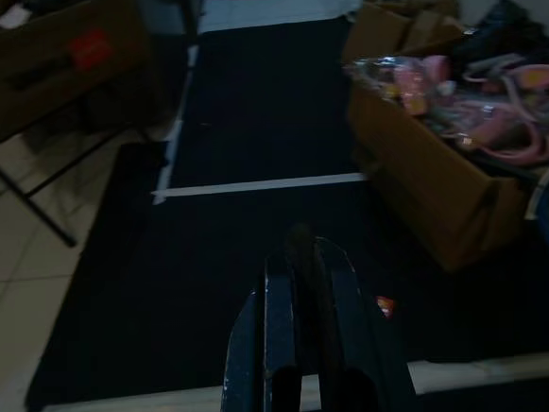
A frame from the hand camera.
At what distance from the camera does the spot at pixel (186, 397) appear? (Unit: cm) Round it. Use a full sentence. The spot at pixel (186, 397) sits 81 cm from the camera.
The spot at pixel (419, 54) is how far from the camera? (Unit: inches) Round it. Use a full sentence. The depth of the spot at pixel (419, 54) is 41 in.
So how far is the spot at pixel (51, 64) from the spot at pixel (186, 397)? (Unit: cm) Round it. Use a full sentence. The Euclidean distance from the spot at pixel (51, 64) to the spot at pixel (186, 397) measures 78 cm.
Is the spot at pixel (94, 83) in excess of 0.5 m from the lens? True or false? true
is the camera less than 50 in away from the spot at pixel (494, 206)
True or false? true
